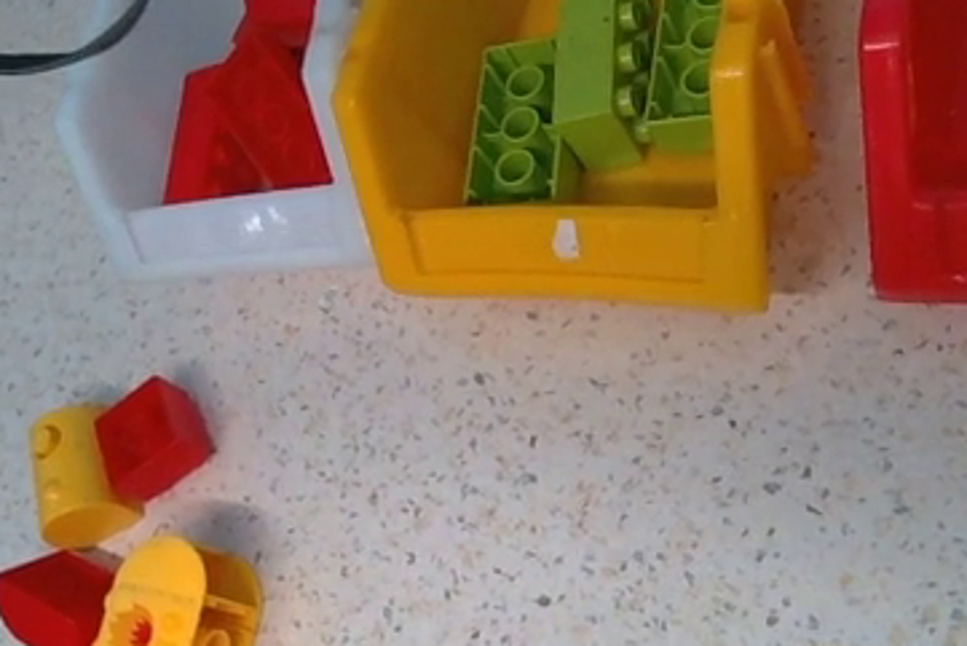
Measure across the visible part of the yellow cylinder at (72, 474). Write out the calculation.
Physical size ≈ 5.3 cm
Opposite edges: (51, 411), (97, 546)
Size in pixels = √((97 − 51)² + (546 − 411)²) = 143 px
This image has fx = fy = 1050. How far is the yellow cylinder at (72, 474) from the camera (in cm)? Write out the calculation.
Depth = focal length × physical size ÷ size in pixels = 1050 × 5.3 ÷ 143 = 38.9 cm
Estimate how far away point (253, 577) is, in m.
0.35
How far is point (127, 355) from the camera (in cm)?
42.7
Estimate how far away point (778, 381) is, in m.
0.29
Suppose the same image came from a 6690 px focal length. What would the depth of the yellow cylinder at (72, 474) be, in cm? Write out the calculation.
Depth = focal length × physical size ÷ size in pixels = 6690 × 5.3 ÷ 143 = 248.0 cm
